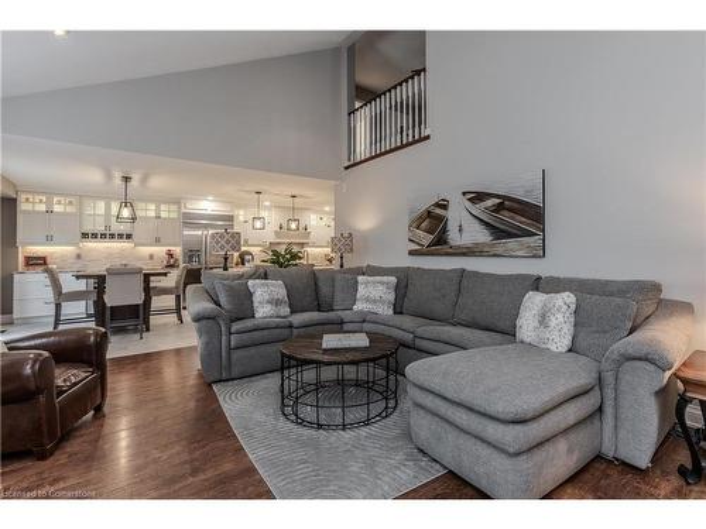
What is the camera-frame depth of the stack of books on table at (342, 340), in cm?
261.7
